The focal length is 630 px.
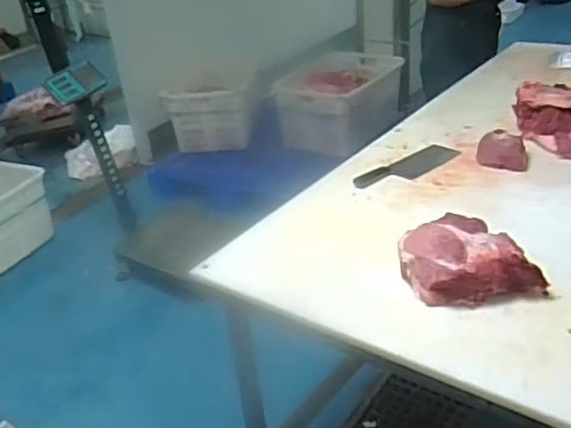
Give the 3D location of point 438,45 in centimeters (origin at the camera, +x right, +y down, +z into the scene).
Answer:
(57.3, -63.2, 239.2)

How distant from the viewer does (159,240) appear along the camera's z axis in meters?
2.89

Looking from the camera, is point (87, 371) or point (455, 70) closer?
point (87, 371)

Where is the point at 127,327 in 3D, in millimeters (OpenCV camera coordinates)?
(-579, 416, 2299)

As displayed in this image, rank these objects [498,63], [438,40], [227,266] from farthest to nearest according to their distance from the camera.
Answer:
[438,40]
[498,63]
[227,266]

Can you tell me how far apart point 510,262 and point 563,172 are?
0.48 m

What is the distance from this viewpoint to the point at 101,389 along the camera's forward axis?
2012mm

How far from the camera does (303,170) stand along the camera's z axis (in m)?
2.93

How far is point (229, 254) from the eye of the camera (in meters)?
1.37

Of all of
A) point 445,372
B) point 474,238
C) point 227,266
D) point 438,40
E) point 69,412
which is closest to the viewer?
point 445,372

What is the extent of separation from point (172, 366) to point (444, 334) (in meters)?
1.18

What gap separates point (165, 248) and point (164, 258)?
0.05 metres

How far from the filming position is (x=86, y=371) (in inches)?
79.28

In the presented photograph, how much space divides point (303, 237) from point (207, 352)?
2.870 ft

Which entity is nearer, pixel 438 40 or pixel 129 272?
pixel 438 40

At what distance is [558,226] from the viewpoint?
4.366ft

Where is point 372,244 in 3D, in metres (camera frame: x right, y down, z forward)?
(0.182, 0.063, 1.329)

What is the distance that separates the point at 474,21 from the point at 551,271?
4.470 feet

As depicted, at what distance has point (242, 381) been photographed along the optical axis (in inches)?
62.42

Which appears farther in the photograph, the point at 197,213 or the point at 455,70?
the point at 197,213

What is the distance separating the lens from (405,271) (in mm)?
1223

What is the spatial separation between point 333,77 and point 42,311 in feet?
5.28

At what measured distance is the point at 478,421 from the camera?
1.63m
